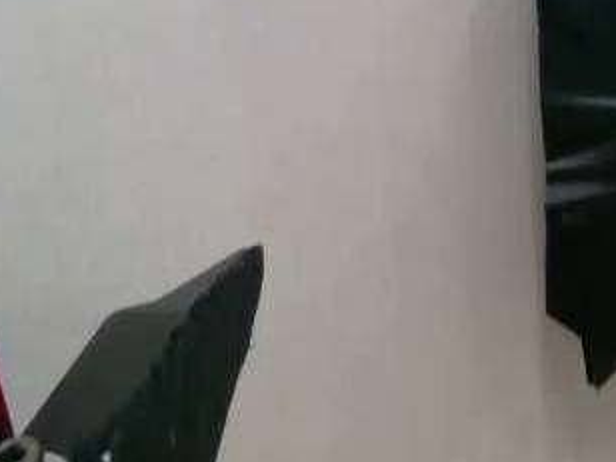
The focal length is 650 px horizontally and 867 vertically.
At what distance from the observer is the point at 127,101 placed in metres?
0.521

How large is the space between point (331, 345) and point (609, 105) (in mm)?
265

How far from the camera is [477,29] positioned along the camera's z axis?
47.6 cm

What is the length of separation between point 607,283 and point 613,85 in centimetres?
10.3

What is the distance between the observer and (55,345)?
1.876 ft

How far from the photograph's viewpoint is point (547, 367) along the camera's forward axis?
0.527 meters

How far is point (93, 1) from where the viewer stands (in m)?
0.508

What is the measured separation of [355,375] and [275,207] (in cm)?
12.6

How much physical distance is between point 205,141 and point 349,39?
12.5cm

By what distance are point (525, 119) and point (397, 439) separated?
0.233m

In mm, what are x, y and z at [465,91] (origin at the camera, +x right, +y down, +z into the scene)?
(122, -80, 487)

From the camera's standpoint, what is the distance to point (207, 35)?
50.3cm

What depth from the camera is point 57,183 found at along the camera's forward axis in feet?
1.776

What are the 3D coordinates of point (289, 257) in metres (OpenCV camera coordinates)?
(-0.011, 0.017, 0.531)

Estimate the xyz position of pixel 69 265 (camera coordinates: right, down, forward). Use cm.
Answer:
(-18.4, 2.2, 55.5)

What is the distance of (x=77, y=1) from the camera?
51.0cm

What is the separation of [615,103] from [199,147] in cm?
30.6

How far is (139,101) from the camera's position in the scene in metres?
0.519
